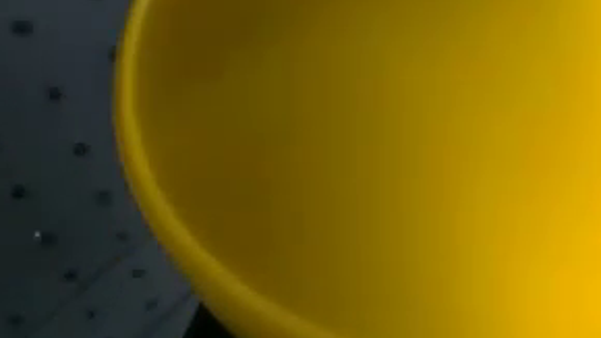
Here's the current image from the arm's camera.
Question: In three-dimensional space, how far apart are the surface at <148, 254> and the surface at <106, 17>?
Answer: roughly 10.5cm

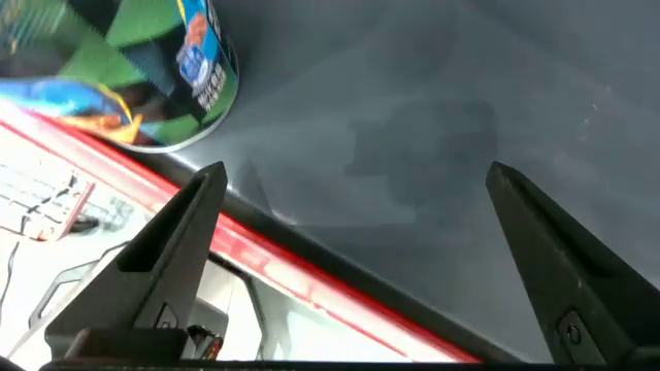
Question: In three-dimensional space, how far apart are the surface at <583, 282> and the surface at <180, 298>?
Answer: roughly 9.7cm

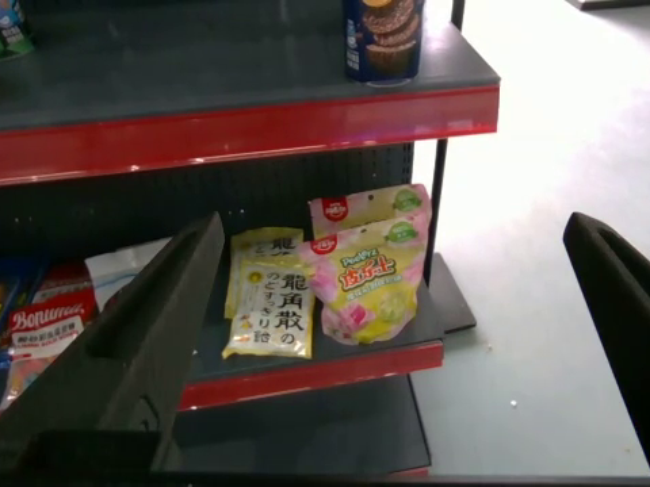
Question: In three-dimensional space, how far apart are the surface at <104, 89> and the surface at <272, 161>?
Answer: roughly 41.1cm

